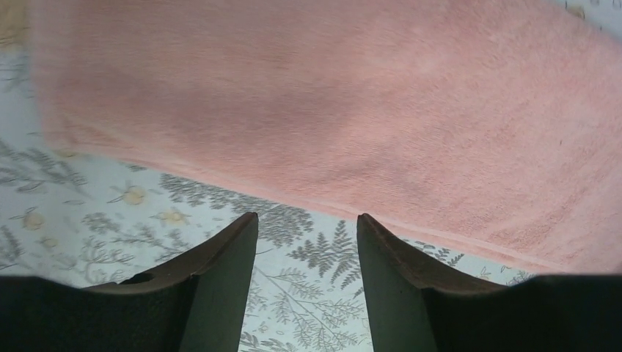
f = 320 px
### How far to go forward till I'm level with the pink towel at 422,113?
8.7 cm.

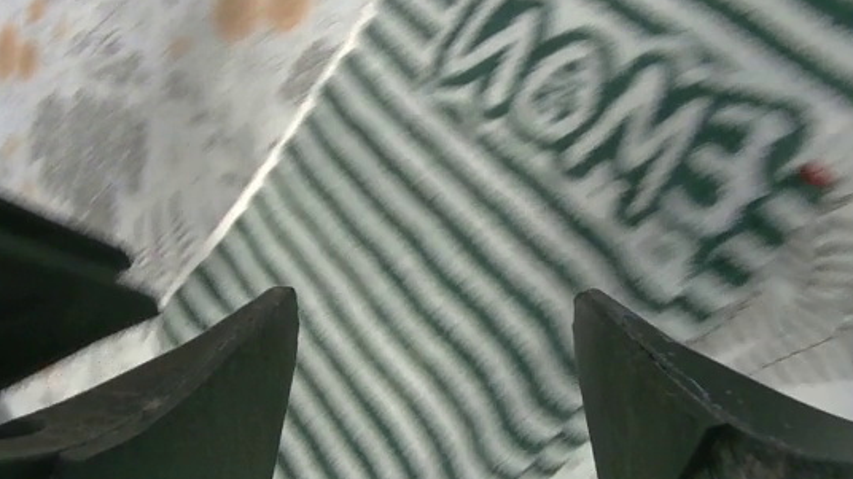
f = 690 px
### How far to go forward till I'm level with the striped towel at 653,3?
13.0 cm.

